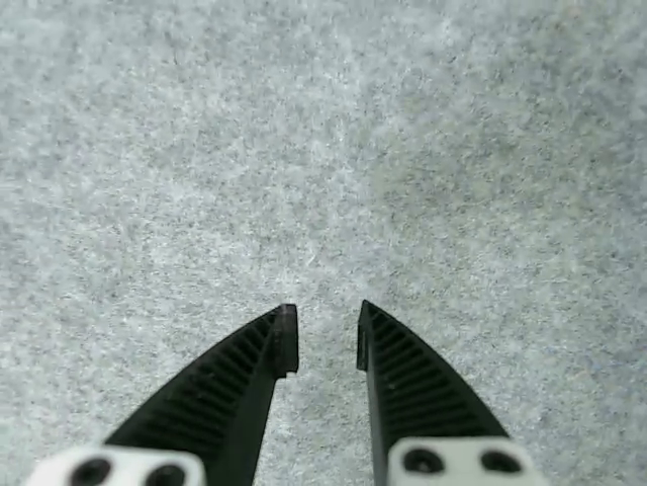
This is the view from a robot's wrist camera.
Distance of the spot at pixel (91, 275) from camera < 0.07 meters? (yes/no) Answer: No.
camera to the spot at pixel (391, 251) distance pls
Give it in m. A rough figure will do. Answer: Roughly 0.17 meters.
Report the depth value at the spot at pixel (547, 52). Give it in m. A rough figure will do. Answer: Roughly 0.14 meters.
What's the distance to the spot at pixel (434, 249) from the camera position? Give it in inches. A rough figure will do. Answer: Roughly 7 inches.
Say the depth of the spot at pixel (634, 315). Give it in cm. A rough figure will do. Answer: Roughly 18 centimeters.
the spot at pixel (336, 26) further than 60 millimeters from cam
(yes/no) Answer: Yes.
